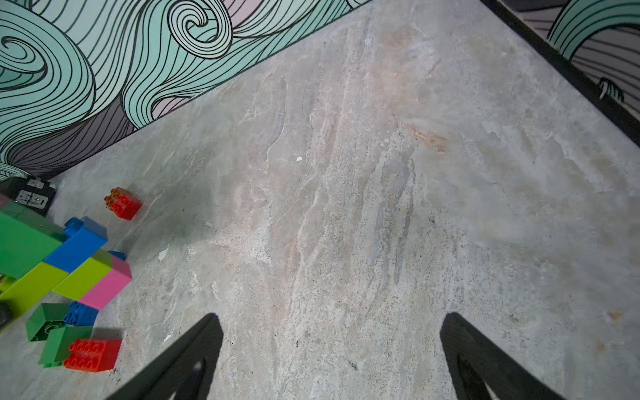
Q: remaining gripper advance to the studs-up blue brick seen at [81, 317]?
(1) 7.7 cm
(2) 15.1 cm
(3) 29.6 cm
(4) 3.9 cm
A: 2
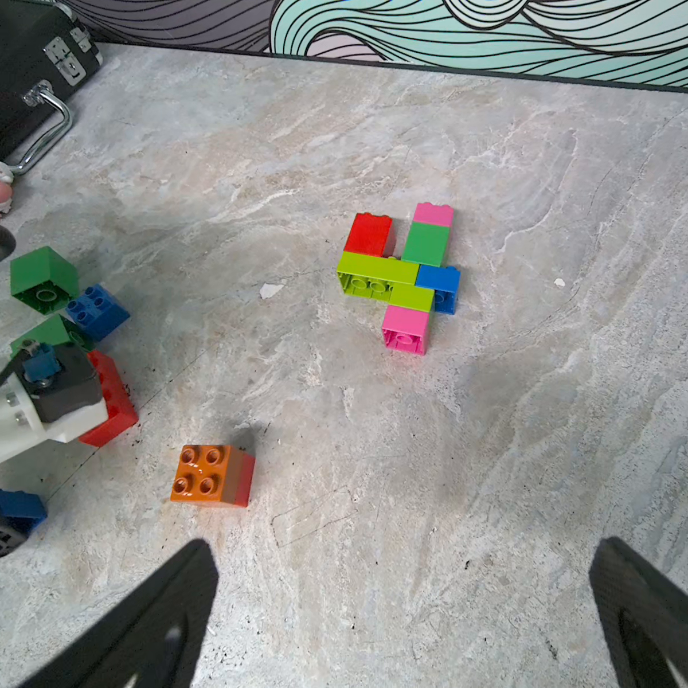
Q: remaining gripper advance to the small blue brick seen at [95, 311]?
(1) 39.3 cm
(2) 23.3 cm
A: 2
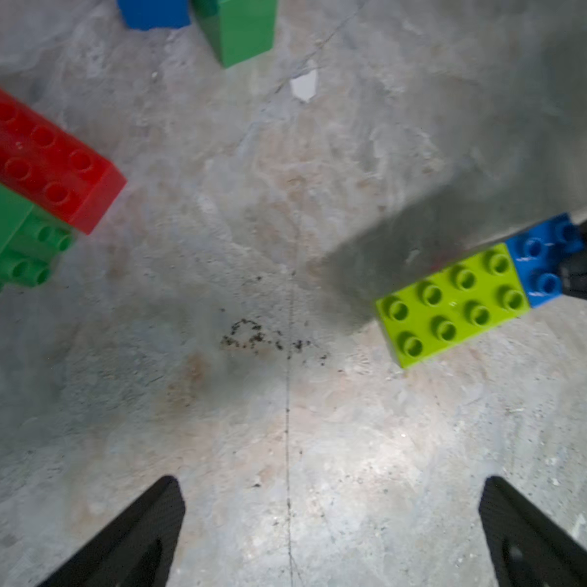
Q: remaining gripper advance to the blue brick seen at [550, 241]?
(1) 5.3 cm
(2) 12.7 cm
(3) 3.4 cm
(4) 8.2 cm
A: 4
